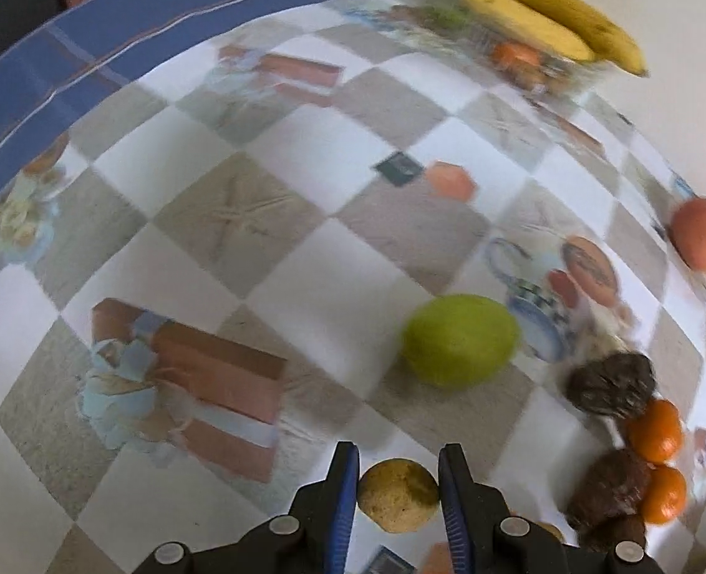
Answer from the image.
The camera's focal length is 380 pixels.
Range to point 504,342? Roughly is fine.
Answer: 14 centimetres.
Range to point 621,407? Roughly is fine.
Answer: 15 centimetres.
Range to point 164,347? Roughly is fine.
Answer: 14 centimetres.
Range to point 221,157? Roughly is fine.
Answer: 19 centimetres.
